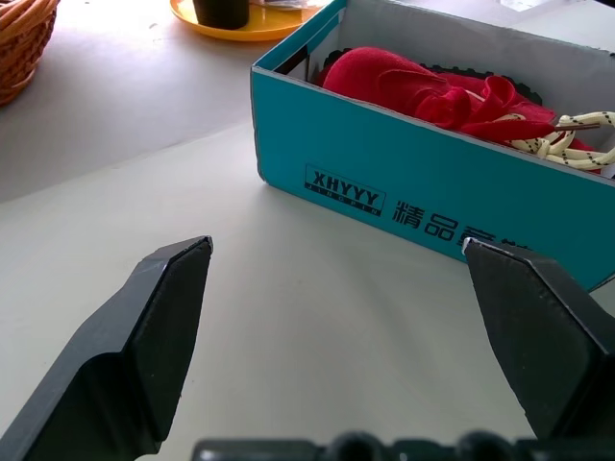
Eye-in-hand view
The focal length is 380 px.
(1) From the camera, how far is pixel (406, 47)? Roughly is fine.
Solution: It's about 26 centimetres away.
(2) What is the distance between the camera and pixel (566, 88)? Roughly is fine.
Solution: 24 centimetres.
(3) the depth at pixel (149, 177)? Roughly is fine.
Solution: Roughly 27 centimetres.
